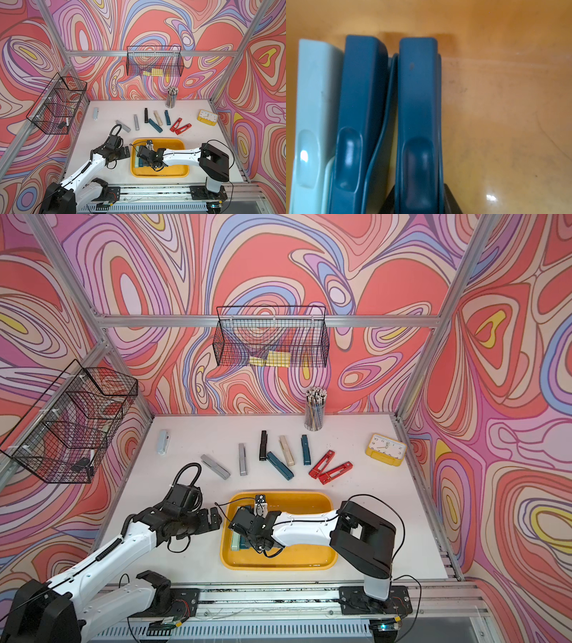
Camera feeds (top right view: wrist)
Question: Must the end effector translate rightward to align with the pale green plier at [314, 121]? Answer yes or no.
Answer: no

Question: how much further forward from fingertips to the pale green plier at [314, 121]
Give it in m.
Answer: about 0.008 m

